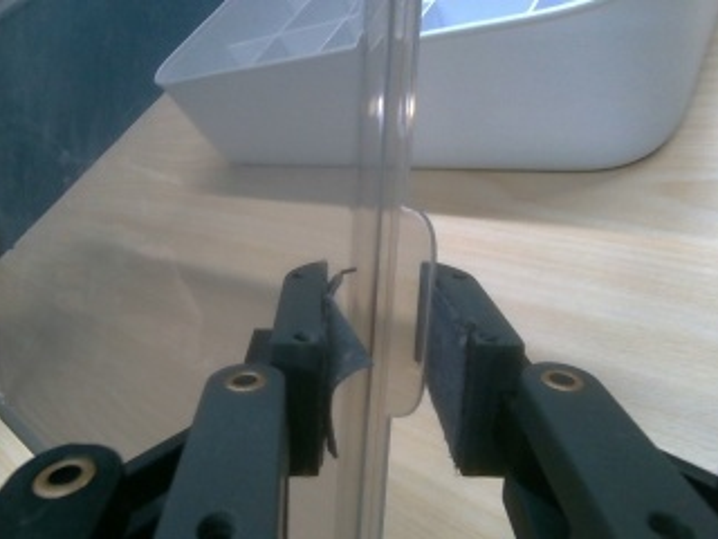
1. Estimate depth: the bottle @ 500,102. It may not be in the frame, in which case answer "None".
None
2. Which is nearer to the camera, would you say: pixel 604,34 or the tray @ 528,102? It may not be in the frame, in which case answer "None".
Pixel 604,34
